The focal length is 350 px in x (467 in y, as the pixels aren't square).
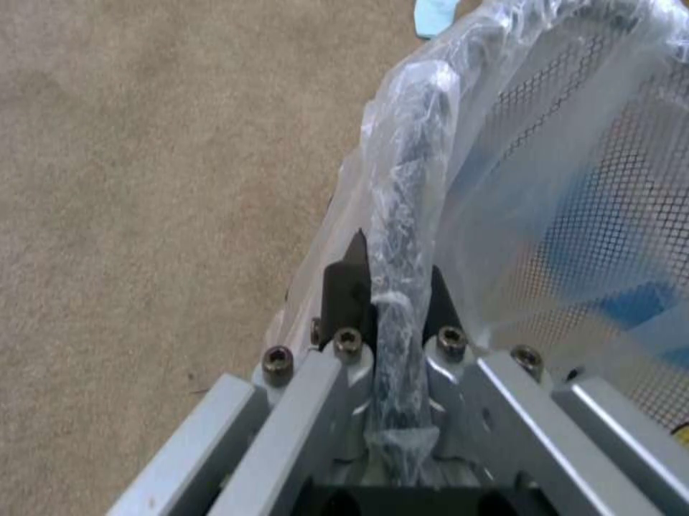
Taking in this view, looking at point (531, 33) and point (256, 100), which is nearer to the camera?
point (531, 33)

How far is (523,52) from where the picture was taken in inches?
4.75

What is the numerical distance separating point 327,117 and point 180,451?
52.6cm

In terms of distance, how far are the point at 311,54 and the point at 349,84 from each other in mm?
76

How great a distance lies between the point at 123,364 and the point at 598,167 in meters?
0.421

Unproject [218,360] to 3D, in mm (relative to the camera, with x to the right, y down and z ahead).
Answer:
(-139, 84, 387)

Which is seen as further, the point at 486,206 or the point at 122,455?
the point at 122,455

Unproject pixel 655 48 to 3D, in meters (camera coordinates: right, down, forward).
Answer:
(0.124, -0.064, 0.139)

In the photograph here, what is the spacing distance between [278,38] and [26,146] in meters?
0.368

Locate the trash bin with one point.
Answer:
(409, 179)

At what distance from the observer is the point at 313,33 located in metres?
0.615

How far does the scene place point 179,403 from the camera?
36.3cm

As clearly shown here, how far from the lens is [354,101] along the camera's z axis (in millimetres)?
582

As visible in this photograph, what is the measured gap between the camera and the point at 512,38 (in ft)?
0.381

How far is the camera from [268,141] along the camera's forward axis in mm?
507

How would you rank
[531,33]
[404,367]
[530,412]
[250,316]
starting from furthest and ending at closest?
1. [250,316]
2. [531,33]
3. [404,367]
4. [530,412]

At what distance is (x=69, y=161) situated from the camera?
42.1cm

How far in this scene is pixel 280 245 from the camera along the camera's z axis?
0.456m
